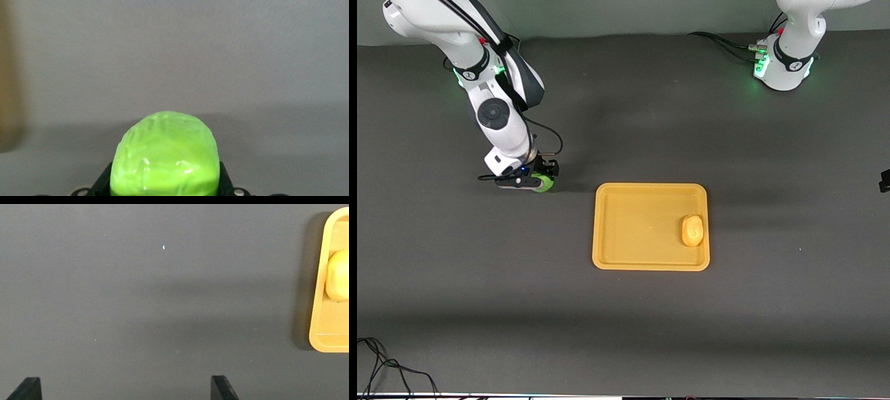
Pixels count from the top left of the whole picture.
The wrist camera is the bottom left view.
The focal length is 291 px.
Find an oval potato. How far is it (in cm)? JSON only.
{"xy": [344, 274], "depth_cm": 48.2}
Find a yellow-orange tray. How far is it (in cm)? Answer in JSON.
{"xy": [323, 264], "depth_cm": 50.0}
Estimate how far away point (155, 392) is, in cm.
58.5
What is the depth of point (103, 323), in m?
0.551
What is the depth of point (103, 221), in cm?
50.8
